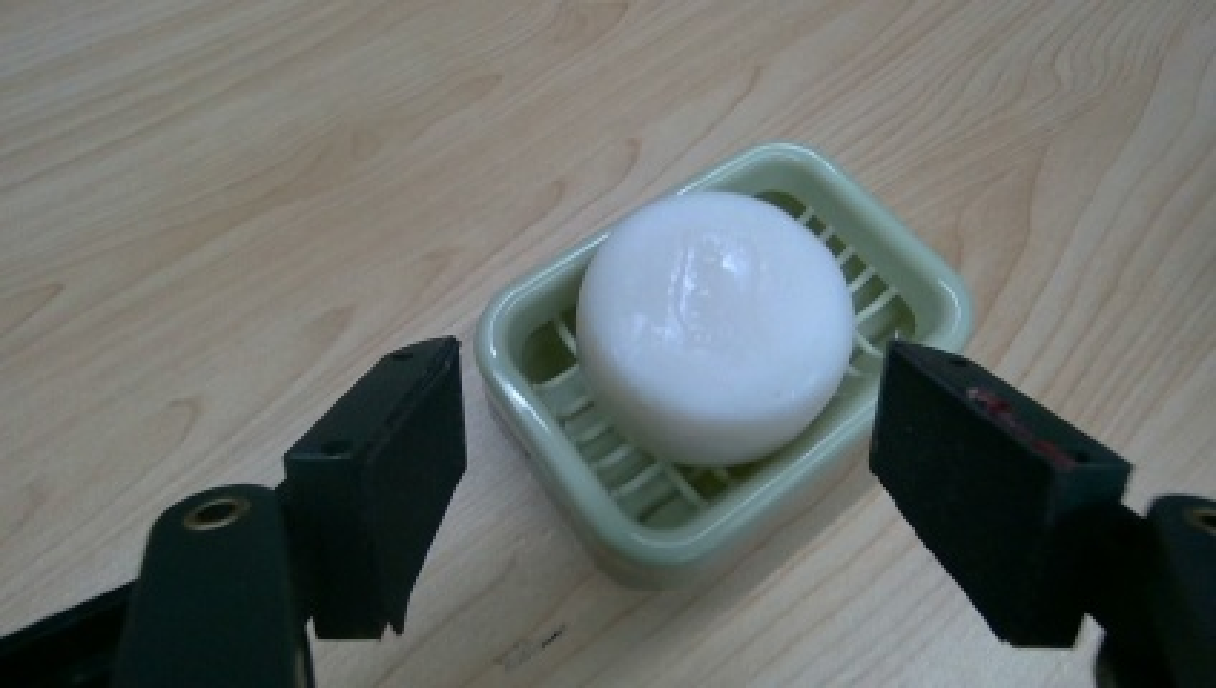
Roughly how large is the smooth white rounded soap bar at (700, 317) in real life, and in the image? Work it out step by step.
Actual span ≈ 6.3 cm
Endpoints: (613, 230), (805, 422)
Apparent span = √((805 − 613)² + (422 − 230)²) = 272 px
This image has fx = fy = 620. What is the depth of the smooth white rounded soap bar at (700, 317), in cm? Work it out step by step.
Depth = focal length × actual span ÷ apparent span = 620 × 6.3 ÷ 272 = 14.4 cm
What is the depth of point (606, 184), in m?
0.220
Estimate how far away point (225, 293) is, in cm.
19.6
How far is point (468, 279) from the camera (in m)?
0.202
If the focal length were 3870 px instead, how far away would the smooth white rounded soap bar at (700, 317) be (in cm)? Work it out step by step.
Depth = focal length × actual span ÷ apparent span = 3870 × 6.3 ÷ 272 = 89.6 cm
